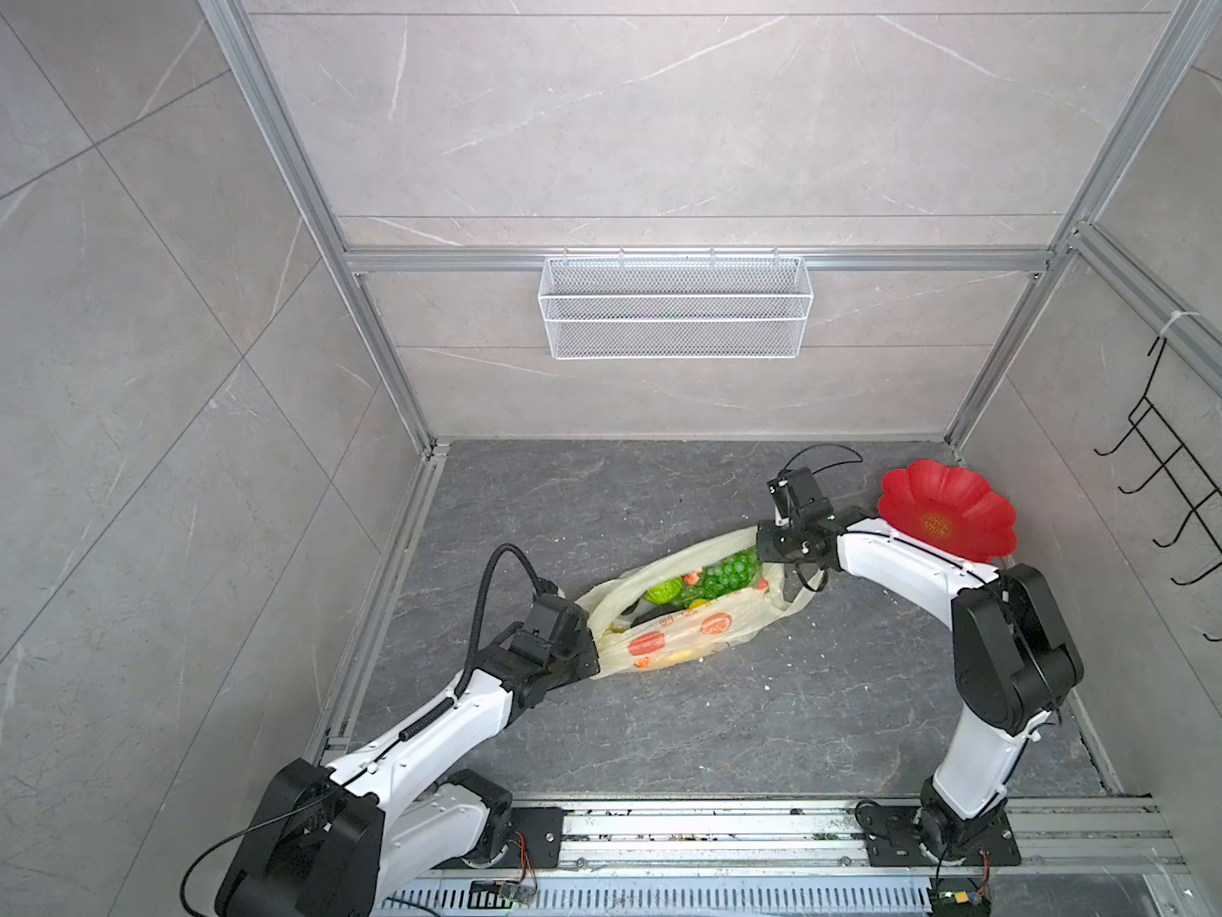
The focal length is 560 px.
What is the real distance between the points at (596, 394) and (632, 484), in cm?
20.5
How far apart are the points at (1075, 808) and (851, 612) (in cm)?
39.4
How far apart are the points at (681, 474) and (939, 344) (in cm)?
56.6
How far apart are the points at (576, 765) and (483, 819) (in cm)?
19.4
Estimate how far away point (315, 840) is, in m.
0.46
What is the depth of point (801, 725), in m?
0.85
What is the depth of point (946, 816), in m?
0.65
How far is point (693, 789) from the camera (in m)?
0.79
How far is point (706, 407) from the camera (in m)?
1.20
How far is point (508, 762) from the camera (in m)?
0.81
